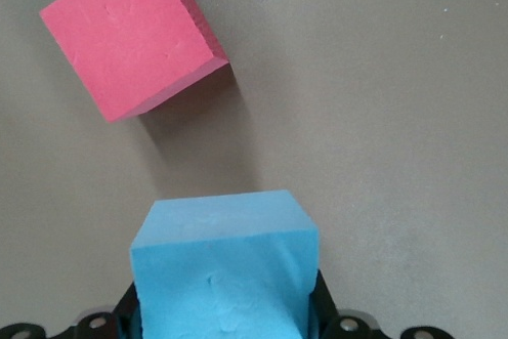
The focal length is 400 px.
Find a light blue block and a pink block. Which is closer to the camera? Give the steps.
Light blue block: pixel (224, 264), depth: about 12.5 cm
Pink block: pixel (131, 29), depth: about 18.3 cm
Comparison: 12.5 < 18.3
Answer: light blue block
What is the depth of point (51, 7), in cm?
18.3
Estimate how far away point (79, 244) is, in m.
0.269
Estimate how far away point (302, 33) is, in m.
0.236
